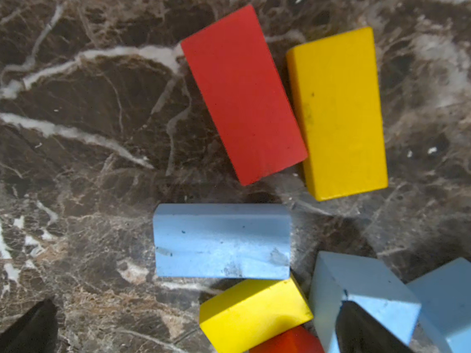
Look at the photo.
The yellow bar seen at (330, 64) has a width of 3.1 cm.
The red bar seen at (228, 54) is roughly 2.9 cm across.
Edge to edge, the light blue bar seen at (211, 239) spans 3.1 cm.
